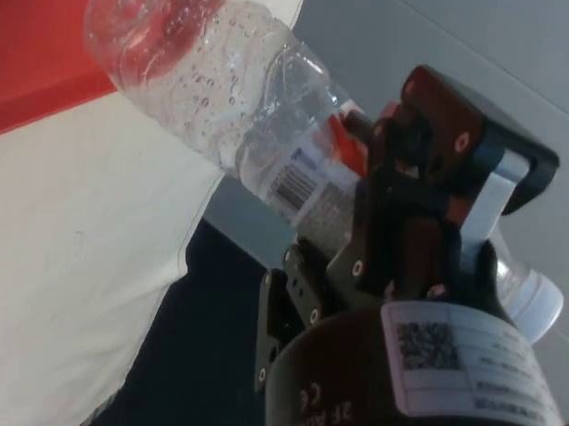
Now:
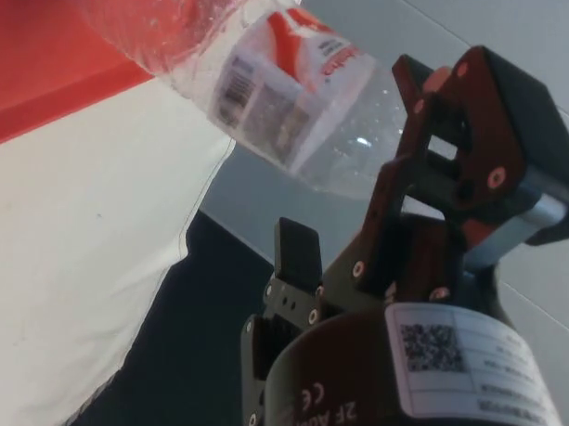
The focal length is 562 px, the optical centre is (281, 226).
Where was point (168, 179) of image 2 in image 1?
[161, 196]
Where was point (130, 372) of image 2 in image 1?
[131, 391]
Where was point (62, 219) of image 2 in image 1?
[39, 238]
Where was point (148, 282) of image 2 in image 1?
[146, 300]
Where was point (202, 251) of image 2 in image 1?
[208, 267]
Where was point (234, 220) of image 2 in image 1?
[241, 235]
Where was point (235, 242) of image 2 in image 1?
[241, 258]
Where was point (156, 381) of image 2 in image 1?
[158, 401]
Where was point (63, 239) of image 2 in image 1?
[42, 259]
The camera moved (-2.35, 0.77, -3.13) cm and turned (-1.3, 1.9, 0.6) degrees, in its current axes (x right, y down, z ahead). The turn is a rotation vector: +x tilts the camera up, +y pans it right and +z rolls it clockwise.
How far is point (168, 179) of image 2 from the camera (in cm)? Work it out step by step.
Same point in image 1: (161, 196)
Lens distortion: small
Without the rotation = (161, 196) rotated by (1.3, -1.9, -0.6) degrees = (141, 184)
Disparity in x = 141 - 168 = -27 px
Pixels from centre = 141 - 281 = -140 px
Depth = (focal length · move right - pixels from centre · move ahead) / disparity = (562 · (-2.35) - (-140) · (-3.13)) / (-27) = (-1320.7 - 438.2) / (-27) = -1758.9 / (-27) = 65.1 cm
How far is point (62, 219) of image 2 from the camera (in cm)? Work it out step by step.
Same point in image 1: (39, 238)
Lens distortion: small
Without the rotation = (39, 238) rotated by (1.3, -1.9, -0.6) degrees = (17, 228)
Disparity in x = 17 - 62 = -45 px
Pixels from centre = 17 - 281 = -264 px
Depth = (focal length · move right - pixels from centre · move ahead) / disparity = (562 · (-2.35) - (-264) · (-3.13)) / (-45) = (-1320.7 - 826.32) / (-45) = -2147.02 / (-45) = 47.7 cm
